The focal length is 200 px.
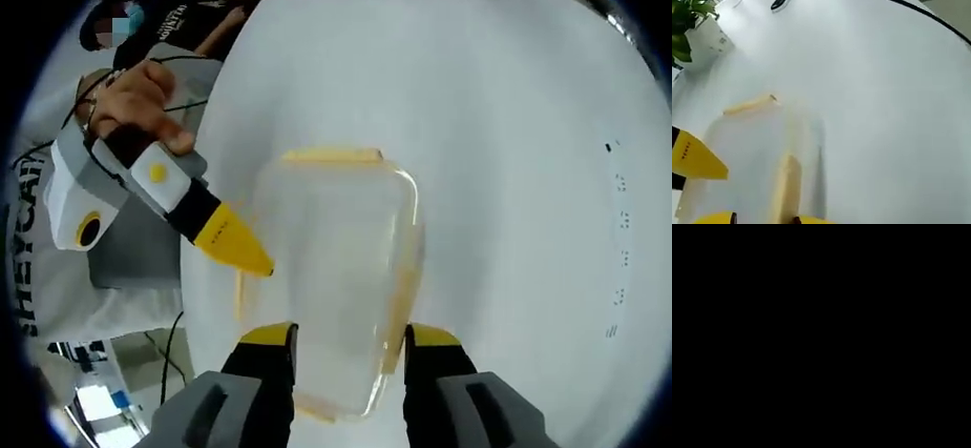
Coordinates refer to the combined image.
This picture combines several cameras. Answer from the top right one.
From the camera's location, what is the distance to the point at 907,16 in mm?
266

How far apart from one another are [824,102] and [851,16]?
189 mm

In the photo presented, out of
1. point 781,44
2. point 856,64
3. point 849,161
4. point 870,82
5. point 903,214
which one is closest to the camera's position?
point 903,214

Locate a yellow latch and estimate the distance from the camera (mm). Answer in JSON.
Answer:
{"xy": [783, 196], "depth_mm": 109}

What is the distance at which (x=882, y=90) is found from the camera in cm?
21.7

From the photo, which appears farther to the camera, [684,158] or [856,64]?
[856,64]

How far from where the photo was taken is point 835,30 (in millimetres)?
322

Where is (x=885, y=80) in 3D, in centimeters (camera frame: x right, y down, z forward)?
(7.8, -3.7, 22.2)

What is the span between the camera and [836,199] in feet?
0.552

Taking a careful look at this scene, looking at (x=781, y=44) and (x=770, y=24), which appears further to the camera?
(x=770, y=24)

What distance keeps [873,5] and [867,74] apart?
0.584 feet

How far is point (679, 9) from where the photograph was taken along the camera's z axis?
1.127 feet

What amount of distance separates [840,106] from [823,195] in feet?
0.334

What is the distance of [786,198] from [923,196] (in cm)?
11.6

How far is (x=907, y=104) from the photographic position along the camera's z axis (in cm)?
19.4

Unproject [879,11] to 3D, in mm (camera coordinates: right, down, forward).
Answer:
(112, -173, 302)

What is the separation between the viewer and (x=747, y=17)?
606 millimetres

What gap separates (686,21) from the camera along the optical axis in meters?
0.385
